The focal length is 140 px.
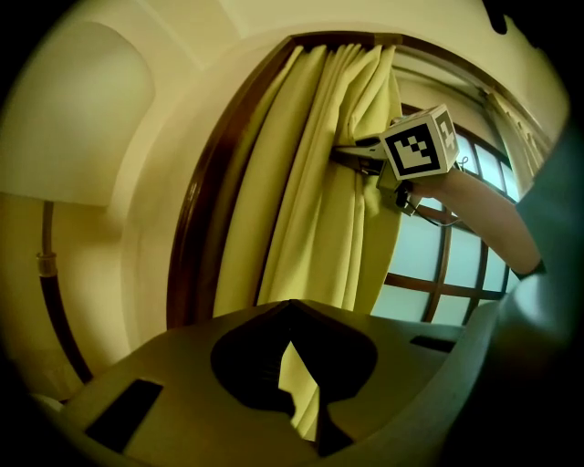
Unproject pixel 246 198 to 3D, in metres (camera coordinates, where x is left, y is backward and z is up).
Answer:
(0.067, -0.205, 0.052)

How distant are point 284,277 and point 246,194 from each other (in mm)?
137

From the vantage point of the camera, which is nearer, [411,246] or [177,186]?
[177,186]

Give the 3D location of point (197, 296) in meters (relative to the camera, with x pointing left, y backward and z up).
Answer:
(0.202, -0.251, -0.143)

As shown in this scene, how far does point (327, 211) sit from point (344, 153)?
108 mm

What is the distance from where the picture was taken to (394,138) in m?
0.127

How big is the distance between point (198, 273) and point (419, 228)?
2.229 ft

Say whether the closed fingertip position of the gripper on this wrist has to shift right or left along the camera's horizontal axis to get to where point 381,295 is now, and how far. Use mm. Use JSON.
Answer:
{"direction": "right", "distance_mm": 309}

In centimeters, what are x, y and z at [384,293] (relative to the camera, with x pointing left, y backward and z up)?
(-32.7, -40.0, -21.4)

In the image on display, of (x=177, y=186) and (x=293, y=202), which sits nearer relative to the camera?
(x=293, y=202)

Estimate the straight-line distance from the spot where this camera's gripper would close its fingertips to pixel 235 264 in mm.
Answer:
126

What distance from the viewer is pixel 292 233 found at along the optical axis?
185 millimetres

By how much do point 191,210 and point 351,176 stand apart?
12.27 inches

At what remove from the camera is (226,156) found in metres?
0.256

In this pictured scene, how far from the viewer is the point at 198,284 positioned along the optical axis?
0.824 feet

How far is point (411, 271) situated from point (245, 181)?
56.8cm

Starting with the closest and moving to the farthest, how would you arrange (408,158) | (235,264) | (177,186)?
(408,158) < (235,264) < (177,186)

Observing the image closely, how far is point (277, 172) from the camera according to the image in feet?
0.680

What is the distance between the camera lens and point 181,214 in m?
0.236

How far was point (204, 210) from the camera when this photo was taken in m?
0.248

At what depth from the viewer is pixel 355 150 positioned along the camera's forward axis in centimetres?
20.0

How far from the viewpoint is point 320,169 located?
0.662 feet

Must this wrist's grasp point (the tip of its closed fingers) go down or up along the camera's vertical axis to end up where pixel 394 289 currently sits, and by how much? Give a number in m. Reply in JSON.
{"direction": "down", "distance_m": 0.149}

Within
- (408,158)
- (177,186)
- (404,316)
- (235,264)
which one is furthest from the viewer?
(404,316)

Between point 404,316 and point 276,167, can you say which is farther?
point 404,316

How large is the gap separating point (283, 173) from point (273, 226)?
0.086 metres

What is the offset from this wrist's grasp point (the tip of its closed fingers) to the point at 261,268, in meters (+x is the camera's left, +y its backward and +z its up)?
(0.052, -0.095, -0.003)
